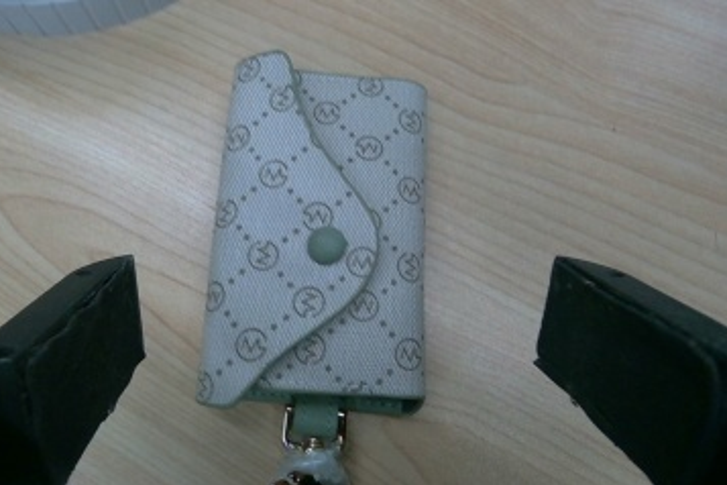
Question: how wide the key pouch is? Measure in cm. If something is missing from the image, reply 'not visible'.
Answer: About 6.0 cm.

